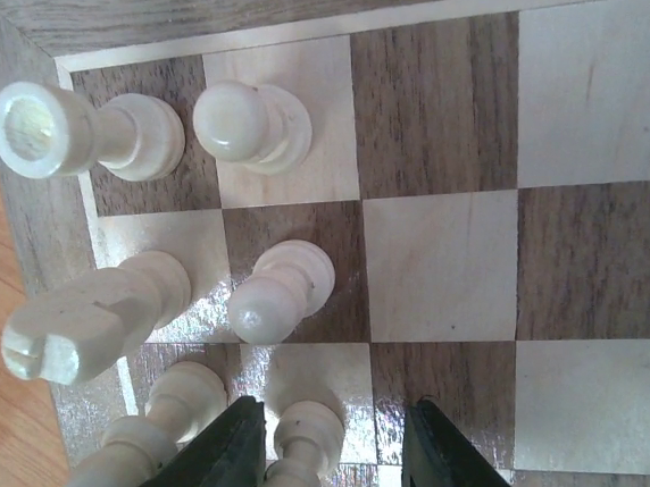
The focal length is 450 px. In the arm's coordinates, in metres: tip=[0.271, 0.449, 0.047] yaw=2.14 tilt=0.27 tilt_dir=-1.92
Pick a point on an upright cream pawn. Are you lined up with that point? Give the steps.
Upright cream pawn: pixel (305, 443)
Spot straight below the gripper: (338, 423)
Offset right in the picture ≈ -0.006 m
Offset up in the picture ≈ -0.001 m
Picture right, in the arm's axes = (cos(yaw), sin(yaw)) = (cos(2.14), sin(2.14)) = (-0.539, 0.842)
Picture up, in the arm's axes = (-sin(yaw), cos(yaw)) = (-0.842, -0.539)
Move = offset right × picture right + offset up × picture up = -0.006 × (-0.539, 0.842) + (-0.001) × (-0.842, -0.539) = (0.004, -0.005) m
Goal = tip + move = (0.271, 0.449) + (0.004, -0.005) = (0.275, 0.444) m
Distance to move = √(0.004² + (-0.005)²) = 0.006 m
Lined up (within 0.02 m)? 0.006 < 0.02, so yes
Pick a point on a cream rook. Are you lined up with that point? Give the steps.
Cream rook: pixel (38, 131)
Spot straight below the gripper: (338, 423)
Offset right in the picture ≈ -0.041 m
Offset up in the picture ≈ 0.060 m
Picture right, in the arm's axes = (cos(yaw), sin(yaw)) = (cos(2.14), sin(2.14)) = (-0.539, 0.842)
Picture up, in the arm's axes = (-sin(yaw), cos(yaw)) = (-0.842, -0.539)
Move = offset right × picture right + offset up × picture up = -0.041 × (-0.539, 0.842) + 0.060 × (-0.842, -0.539) = (-0.028, -0.067) m
Goal = tip + move = (0.271, 0.449) + (-0.028, -0.067) = (0.243, 0.382) m
Distance to move = √((-0.028)² + (-0.067)²) = 0.073 m
Lined up (within 0.02 m)? 0.073 ≥ 0.02, so no
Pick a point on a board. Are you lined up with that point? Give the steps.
Board: pixel (447, 268)
Spot straight below the gripper: (338, 423)
Offset right in the picture ≈ 0.021 m
Offset up in the picture ≈ 0.034 m
Picture right, in the arm's axes = (cos(yaw), sin(yaw)) = (cos(2.14), sin(2.14)) = (-0.539, 0.842)
Picture up, in the arm's axes = (-sin(yaw), cos(yaw)) = (-0.842, -0.539)
Move = offset right × picture right + offset up × picture up = 0.021 × (-0.539, 0.842) + 0.034 × (-0.842, -0.539) = (-0.040, -0.001) m
Goal = tip + move = (0.271, 0.449) + (-0.040, -0.001) = (0.231, 0.448) m
Distance to move = √((-0.040)² + (-0.001)²) = 0.040 m
Lined up (within 0.02 m)? 0.040 ≥ 0.02, so no
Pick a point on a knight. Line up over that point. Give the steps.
Knight: pixel (84, 324)
Spot straight below the gripper: (338, 423)
Offset right in the picture ≈ -0.036 m
Offset up in the picture ≈ 0.030 m
Picture right, in the arm's axes = (cos(yaw), sin(yaw)) = (cos(2.14), sin(2.14)) = (-0.539, 0.842)
Picture up, in the arm's axes = (-sin(yaw), cos(yaw)) = (-0.842, -0.539)
Move = offset right × picture right + offset up × picture up = -0.036 × (-0.539, 0.842) + 0.030 × (-0.842, -0.539) = (-0.006, -0.046) m
Goal = tip + move = (0.271, 0.449) + (-0.006, -0.046) = (0.265, 0.403) m
Distance to move = √((-0.006)² + (-0.046)²) = 0.046 m
Lined up before moving (within 0.02 m)? 0.046 ≥ 0.02, so no
